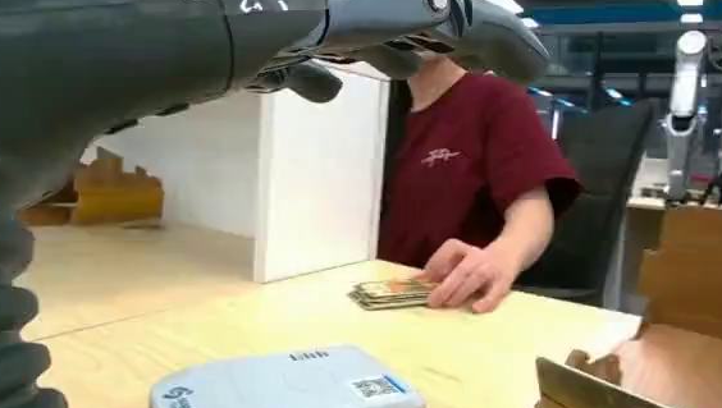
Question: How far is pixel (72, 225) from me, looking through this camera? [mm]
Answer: 896 mm

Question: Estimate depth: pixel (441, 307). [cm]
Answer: 51.3 cm

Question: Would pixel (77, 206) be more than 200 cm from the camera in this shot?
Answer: no

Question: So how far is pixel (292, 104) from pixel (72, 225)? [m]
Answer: 0.493 m

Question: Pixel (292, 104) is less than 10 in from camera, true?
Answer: no

